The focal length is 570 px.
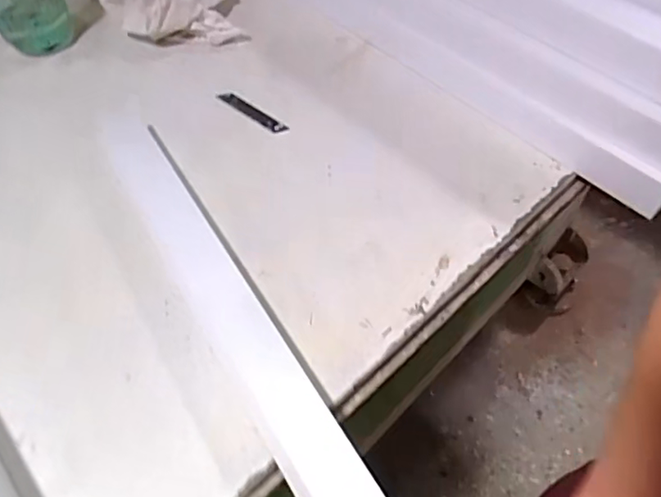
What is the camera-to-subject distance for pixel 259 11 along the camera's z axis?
2.518 ft

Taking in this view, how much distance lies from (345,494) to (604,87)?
426 millimetres

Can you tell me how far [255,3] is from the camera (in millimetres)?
782

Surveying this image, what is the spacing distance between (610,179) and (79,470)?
0.54 meters

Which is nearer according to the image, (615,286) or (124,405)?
(124,405)

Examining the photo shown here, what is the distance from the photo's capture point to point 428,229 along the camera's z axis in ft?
1.83

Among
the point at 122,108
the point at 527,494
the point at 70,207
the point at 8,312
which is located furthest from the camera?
the point at 527,494

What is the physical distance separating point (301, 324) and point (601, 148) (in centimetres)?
33.5

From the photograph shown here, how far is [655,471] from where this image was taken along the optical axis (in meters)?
0.33

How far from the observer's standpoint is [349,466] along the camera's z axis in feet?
1.33

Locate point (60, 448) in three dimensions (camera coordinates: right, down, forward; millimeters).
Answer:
(-209, 154, 442)

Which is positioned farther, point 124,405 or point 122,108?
point 122,108

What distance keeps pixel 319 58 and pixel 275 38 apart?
6.7 centimetres

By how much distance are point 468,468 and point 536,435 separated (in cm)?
17.1

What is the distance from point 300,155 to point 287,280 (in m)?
0.15

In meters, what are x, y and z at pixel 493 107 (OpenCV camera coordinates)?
(0.176, -0.153, 0.619)

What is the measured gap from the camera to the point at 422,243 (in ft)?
1.80

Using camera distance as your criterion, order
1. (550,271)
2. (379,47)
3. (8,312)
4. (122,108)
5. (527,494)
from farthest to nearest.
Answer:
(550,271) → (527,494) → (379,47) → (122,108) → (8,312)

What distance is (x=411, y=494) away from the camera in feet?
3.89

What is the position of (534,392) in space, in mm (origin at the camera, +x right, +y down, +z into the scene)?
(467, 329, 1312)

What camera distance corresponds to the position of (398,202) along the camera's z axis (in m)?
0.58

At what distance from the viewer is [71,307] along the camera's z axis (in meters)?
0.52

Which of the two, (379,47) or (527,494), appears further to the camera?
(527,494)
